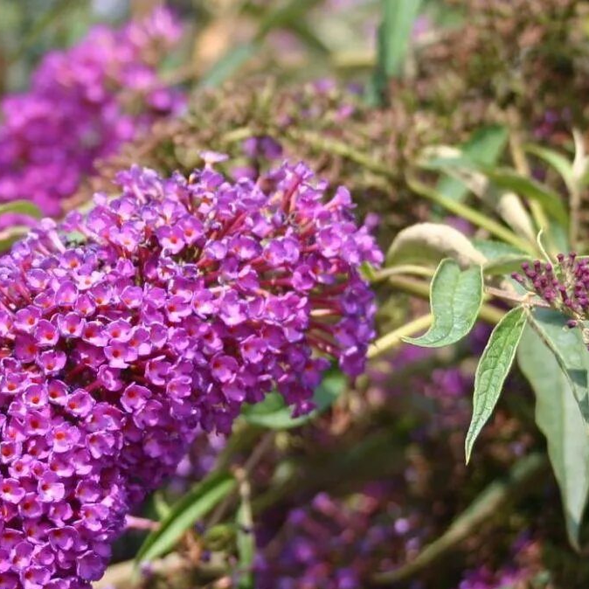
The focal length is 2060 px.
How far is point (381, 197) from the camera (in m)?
0.524
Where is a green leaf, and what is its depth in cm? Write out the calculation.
Location: (559, 432)
Endpoints: (533, 335), (578, 544)
Span in the image = sqrt((578 - 533)**2 + (544 - 335)**2) = 214 px
True span ~ 4.9 cm
Distance = focal length * true span / span in the image = 2060 * 4.9 / 214 = 47.2 cm
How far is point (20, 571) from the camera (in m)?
0.408
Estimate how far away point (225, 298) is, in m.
0.428
